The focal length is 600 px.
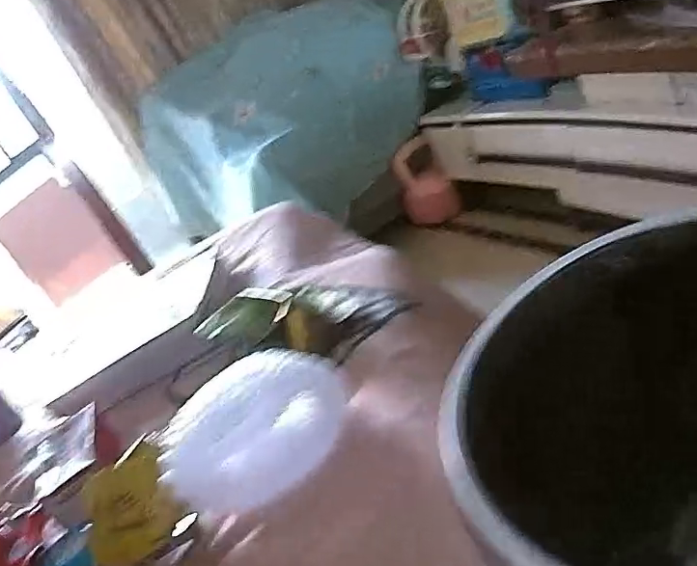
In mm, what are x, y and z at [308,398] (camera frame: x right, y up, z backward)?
(-16, -48, -242)

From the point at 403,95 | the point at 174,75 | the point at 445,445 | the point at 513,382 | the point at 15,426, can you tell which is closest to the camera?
the point at 445,445

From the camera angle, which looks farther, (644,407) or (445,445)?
(644,407)

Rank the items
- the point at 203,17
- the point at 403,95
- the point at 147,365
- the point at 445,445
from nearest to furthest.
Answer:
the point at 445,445
the point at 147,365
the point at 403,95
the point at 203,17

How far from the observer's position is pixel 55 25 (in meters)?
2.11

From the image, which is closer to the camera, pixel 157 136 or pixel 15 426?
pixel 15 426

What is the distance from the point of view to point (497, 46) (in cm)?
138.2

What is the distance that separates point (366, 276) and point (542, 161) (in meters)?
1.07

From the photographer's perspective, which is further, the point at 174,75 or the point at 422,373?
the point at 174,75

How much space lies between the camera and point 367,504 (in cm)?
21.4

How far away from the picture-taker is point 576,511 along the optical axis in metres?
0.23

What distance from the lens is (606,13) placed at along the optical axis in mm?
1183

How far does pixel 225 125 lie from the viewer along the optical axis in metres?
1.80

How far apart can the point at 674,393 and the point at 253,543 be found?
0.21 m

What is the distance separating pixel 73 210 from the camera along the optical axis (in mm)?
3538

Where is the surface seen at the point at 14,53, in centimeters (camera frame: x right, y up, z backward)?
(-139.5, 112.4, -221.9)

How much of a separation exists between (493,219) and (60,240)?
2933 millimetres

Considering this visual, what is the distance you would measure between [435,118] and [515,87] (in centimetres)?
30.4

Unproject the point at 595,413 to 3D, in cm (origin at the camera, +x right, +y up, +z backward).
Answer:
(11.5, -5.4, -25.4)

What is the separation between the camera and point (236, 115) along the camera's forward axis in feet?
5.89

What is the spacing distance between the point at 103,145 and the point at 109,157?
0.210ft

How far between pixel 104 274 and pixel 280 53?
93.55 inches

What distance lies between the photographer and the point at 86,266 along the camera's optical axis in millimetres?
3617
